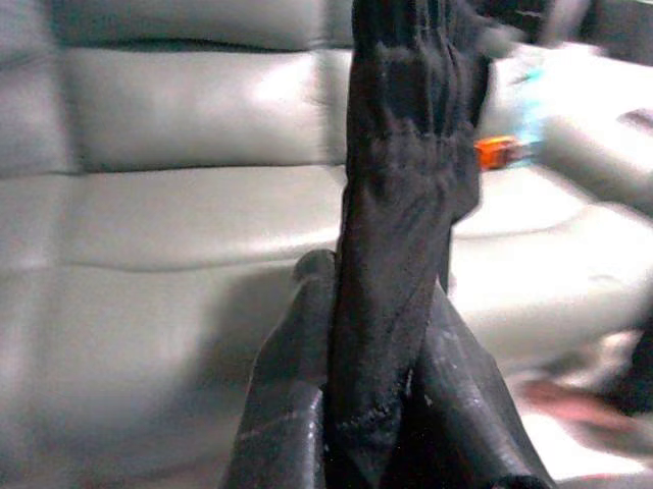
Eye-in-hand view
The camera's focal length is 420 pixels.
Range to the spot at [151, 372]? 0.471 meters
What's the distance to the cloth near [402, 204] from the camera position? 0.064 meters
Tell me the distance from the viewpoint to the spot at [625, 446]. 0.781 meters
depth from camera for the spot at [429, 40] 0.069 meters
